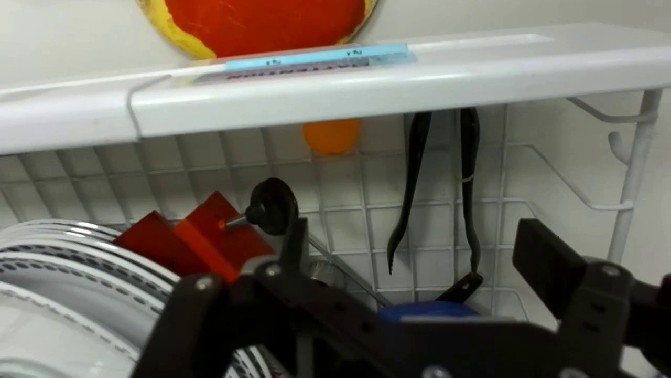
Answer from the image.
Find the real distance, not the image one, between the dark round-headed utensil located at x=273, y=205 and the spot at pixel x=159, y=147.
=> 123 mm
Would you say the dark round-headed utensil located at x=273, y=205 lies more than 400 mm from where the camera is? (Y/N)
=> N
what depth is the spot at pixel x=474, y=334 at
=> 91 mm
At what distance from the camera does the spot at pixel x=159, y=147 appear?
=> 306 mm
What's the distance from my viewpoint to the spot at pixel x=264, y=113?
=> 145 mm
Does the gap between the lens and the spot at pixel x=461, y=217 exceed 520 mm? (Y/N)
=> N
